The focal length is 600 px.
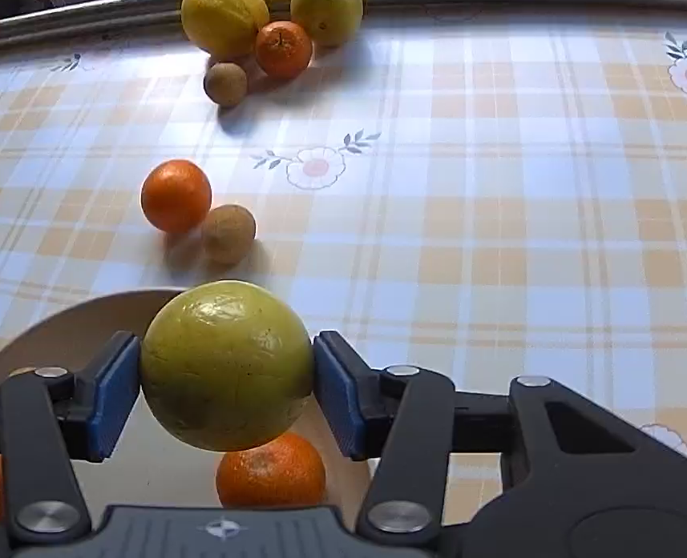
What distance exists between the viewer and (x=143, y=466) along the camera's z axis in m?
0.230

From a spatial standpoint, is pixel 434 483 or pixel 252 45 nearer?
pixel 434 483

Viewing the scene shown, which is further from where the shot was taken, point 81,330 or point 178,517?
point 81,330

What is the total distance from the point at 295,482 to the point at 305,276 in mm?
106

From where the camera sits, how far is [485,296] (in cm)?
25.4

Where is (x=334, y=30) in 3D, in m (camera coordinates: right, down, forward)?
(-0.002, -0.151, 0.345)

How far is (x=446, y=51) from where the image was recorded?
0.344 metres

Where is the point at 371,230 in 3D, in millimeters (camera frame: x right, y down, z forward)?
(13, -23, 282)

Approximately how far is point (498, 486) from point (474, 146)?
0.556 feet

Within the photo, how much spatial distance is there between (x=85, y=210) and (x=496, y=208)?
0.225 m

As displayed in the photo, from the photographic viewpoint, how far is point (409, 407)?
0.091m

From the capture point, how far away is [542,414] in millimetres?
85

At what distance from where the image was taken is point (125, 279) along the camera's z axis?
28.8 cm

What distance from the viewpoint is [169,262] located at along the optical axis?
291 mm

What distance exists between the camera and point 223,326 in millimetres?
130

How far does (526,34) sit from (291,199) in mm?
186

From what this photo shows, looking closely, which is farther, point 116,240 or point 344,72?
point 344,72

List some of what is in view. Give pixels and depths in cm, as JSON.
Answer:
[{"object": "greenish citrus", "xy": [227, 364], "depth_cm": 12.8}]
